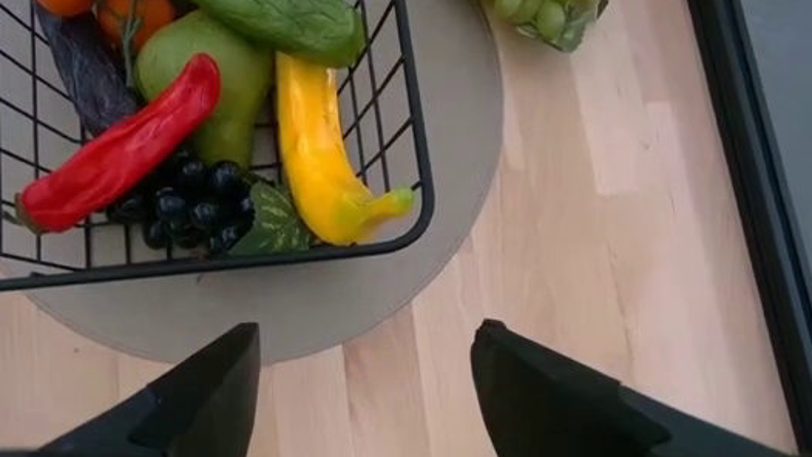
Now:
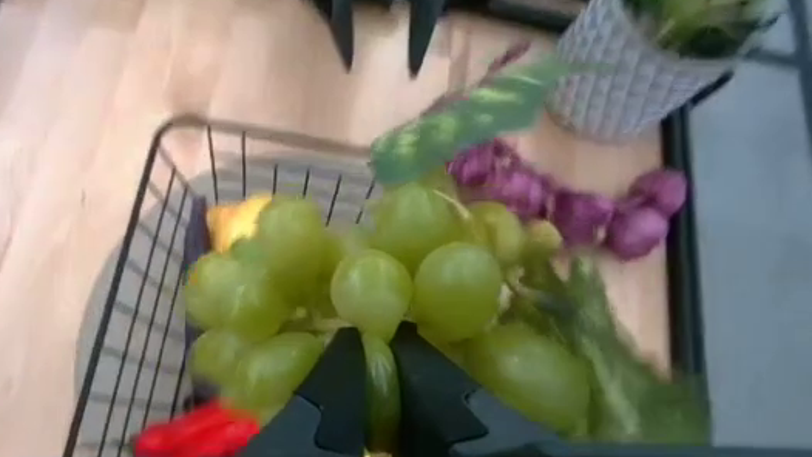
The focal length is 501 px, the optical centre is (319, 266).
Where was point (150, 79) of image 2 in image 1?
out of view
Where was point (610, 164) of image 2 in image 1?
out of view
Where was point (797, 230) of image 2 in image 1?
out of view
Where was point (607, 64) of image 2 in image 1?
out of view
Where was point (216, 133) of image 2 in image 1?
out of view
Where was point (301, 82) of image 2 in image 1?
out of view
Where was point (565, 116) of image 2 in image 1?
out of view
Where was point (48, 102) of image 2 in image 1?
out of view
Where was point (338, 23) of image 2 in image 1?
out of view
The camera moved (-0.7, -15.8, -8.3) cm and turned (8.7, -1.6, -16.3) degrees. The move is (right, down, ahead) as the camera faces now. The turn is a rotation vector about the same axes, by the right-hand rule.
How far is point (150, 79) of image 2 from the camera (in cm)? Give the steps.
In image 1: out of view, so can't triangulate
Depth ≈ 50.8 cm
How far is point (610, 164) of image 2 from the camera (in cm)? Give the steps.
In image 1: out of view, so can't triangulate
Depth ≈ 54.3 cm
